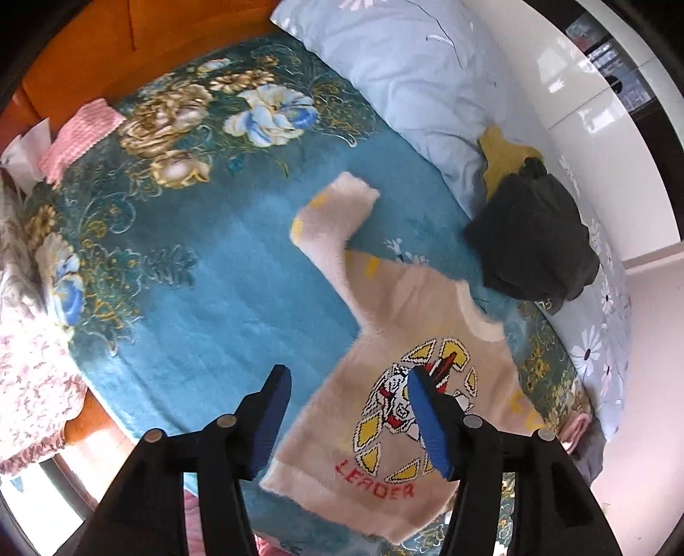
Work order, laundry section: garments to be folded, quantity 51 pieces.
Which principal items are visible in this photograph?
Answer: Sweater, floral blanket, pale blue bedding, dark cloth, gripper.
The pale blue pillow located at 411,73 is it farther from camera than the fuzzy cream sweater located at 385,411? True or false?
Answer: True.
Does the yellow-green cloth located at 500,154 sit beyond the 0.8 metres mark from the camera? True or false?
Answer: False.
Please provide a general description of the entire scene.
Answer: A two-fingered gripper is positioned above a bed on which a light-coloured knitted top lies on a blue-green floral cover. Pale bedding with daisies and a bundle of dark fabric lie to the right, while further fabrics and an orange-brown wooden surface appear to the left.
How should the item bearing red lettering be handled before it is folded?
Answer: Spread flat and smooth the sleeves gently.
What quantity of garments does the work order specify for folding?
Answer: The work order specifies 51 pieces.
